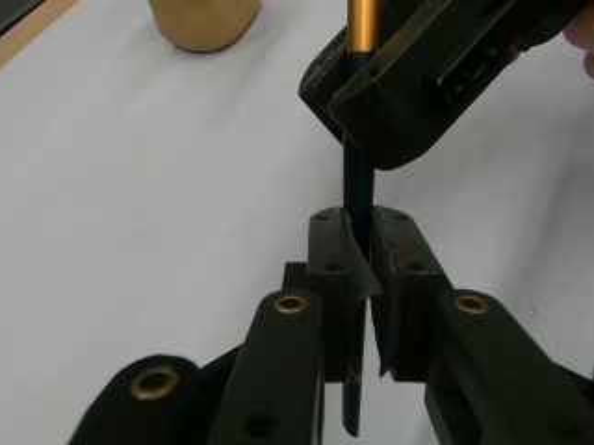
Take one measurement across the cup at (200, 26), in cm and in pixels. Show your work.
Real span ≈ 6.7 cm
Endpoints: (156, 26), (249, 26)
Span in pixels = 249 − 156 = 93 px
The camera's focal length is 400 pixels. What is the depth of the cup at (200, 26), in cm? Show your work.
Depth = focal length × real span ÷ span in pixels = 400 × 6.7 ÷ 93 = 28.8 cm
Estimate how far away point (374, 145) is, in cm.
9.2
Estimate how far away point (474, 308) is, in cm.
7.2
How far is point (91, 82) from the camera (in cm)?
31.3
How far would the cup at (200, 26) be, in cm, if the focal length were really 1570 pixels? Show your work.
Depth = focal length × real span ÷ span in pixels = 1570 × 6.7 ÷ 93 = 113.1 cm
